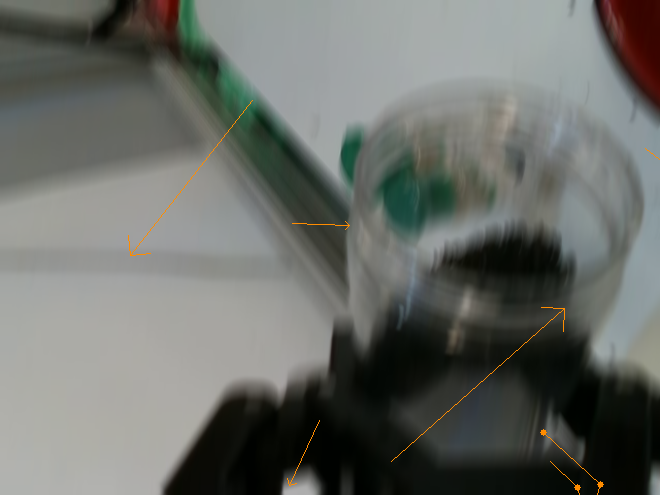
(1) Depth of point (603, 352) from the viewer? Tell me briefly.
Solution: 36.4 centimeters or so.
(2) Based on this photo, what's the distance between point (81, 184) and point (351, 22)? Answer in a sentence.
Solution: The distance is about 50.4 centimeters.
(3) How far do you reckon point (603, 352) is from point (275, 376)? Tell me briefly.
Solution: Roughly 38.0 centimeters in a straight line.
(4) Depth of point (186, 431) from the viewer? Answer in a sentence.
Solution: I'd estimate 61.1 centimeters.
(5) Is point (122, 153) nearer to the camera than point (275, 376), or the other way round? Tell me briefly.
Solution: Point (275, 376), I think.
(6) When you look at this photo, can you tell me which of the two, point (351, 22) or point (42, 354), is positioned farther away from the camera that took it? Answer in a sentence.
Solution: I'd go with point (42, 354).
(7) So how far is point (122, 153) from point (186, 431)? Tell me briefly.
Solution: Around 45.4 centimeters, point to point.
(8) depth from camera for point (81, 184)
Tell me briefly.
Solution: Around 83.9 centimeters.
